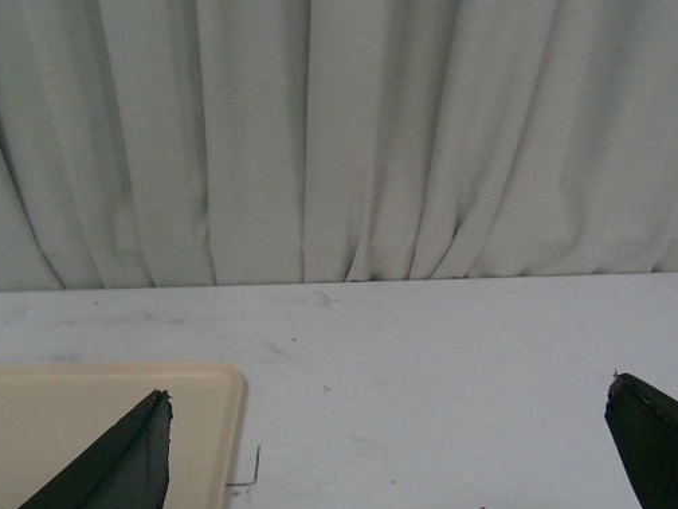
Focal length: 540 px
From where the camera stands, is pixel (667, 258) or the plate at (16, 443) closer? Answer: The plate at (16, 443), it seems.
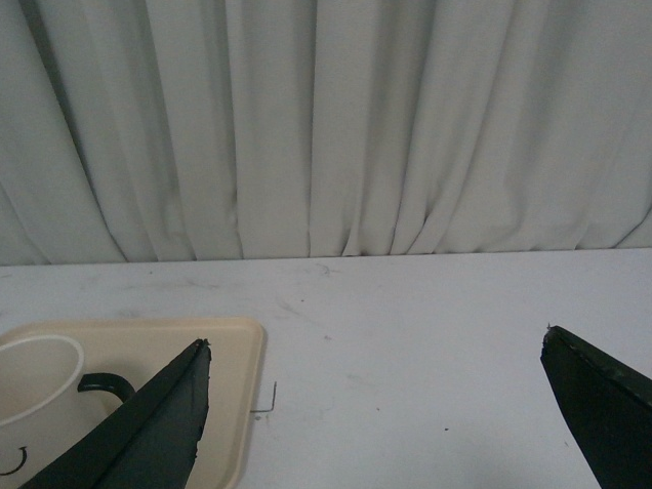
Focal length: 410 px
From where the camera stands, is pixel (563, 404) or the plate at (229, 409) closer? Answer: Pixel (563, 404), it seems.
